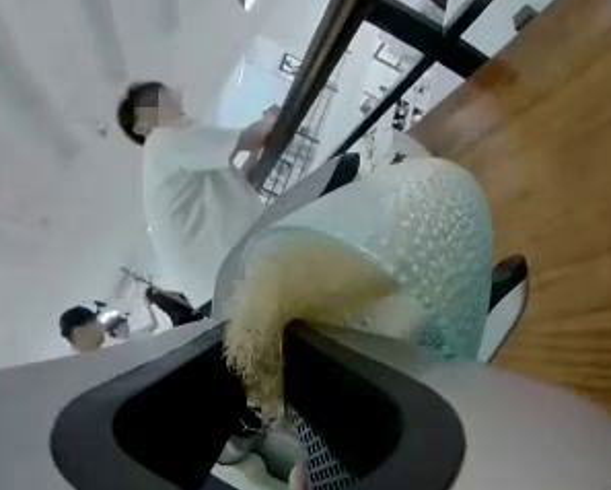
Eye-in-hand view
Q1. Locate the cup and estimate the distance from the camera (centimeters).
A1. (430, 235), 11 cm

